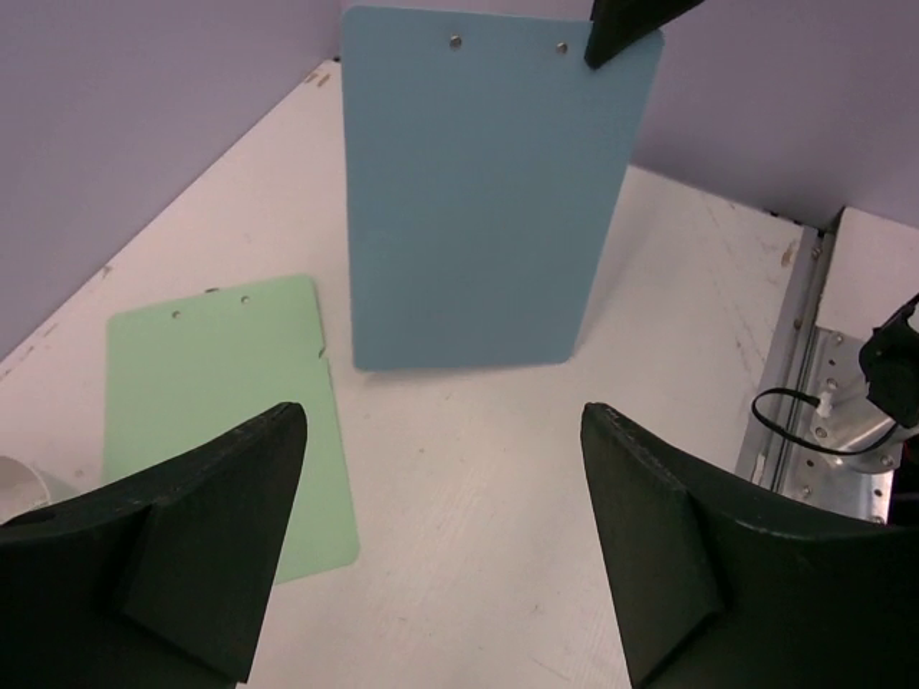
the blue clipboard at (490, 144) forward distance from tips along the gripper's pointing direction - 11 in
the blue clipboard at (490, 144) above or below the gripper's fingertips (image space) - above
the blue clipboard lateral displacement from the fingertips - right 1 in
